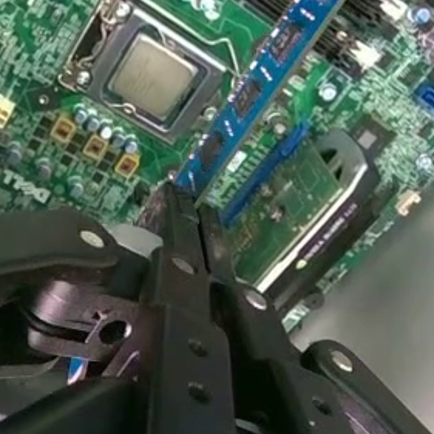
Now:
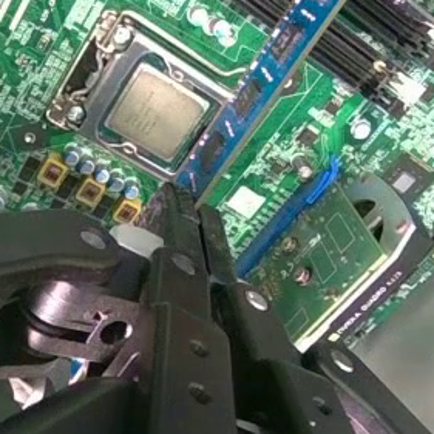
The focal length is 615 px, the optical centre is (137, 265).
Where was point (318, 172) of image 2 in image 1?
[292, 129]
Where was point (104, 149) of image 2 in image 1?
[107, 109]
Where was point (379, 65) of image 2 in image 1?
[341, 35]
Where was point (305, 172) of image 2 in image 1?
[280, 129]
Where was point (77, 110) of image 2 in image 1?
[85, 74]
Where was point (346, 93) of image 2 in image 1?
[315, 60]
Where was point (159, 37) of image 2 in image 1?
[154, 11]
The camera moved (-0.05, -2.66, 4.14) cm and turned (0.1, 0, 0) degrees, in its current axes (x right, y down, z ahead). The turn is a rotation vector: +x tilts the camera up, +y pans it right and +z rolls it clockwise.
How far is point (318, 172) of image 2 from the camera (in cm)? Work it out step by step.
Same point in image 1: (292, 129)
Lens distortion: small
Without the rotation = (292, 129) rotated by (-0.1, 0, 0) degrees = (292, 130)
Shift in y = 130 - 172 = -42 px
Pixels from centre = 130 - 265 = -135 px
Depth = (focal length × move down - pixels from centre × move ahead) / shift = (615 × (-2.66) - (-135) × 4.14) / (-42) = (-1635.9 - (-558.9)) / (-42) = -1077 / (-42) = 25.6 cm
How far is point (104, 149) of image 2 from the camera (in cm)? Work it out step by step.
Same point in image 1: (107, 109)
Lens distortion: small
Without the rotation = (107, 109) rotated by (-0.1, 0, 0) degrees = (107, 110)
Shift in y = 110 - 149 = -39 px
Pixels from centre = 110 - 265 = -155 px
Depth = (focal length × move down - pixels from centre × move ahead) / shift = (615 × (-2.66) - (-155) × 4.14) / (-39) = (-1635.9 - (-641.7)) / (-39) = -994.2 / (-39) = 25.5 cm
